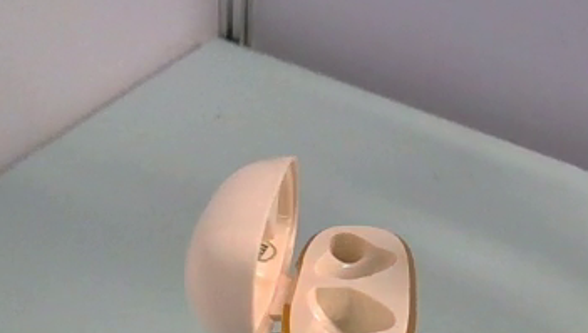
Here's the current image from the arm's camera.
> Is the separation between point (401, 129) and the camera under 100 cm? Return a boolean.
true
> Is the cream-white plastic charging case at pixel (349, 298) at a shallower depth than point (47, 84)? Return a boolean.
true
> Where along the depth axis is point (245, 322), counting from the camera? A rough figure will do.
It's 12 cm away.
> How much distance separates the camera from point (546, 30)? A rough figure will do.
It's roughly 74 cm from the lens.
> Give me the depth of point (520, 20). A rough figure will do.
Approximately 75 cm.
